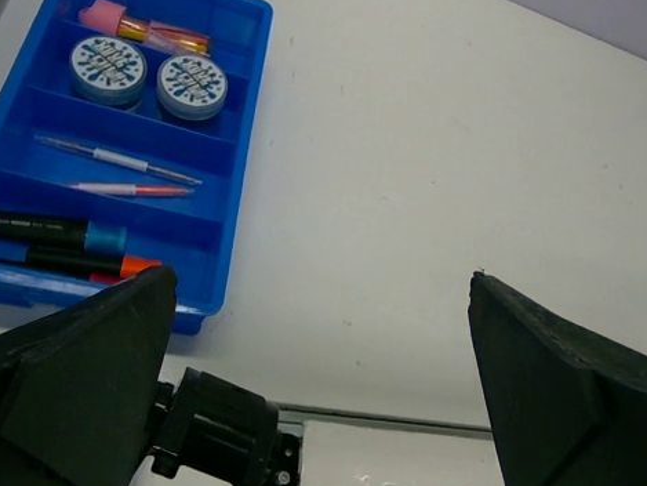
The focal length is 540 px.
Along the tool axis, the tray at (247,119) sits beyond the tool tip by thirty-one centimetres.
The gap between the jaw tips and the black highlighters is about thirty-eight centimetres.
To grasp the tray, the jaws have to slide left.
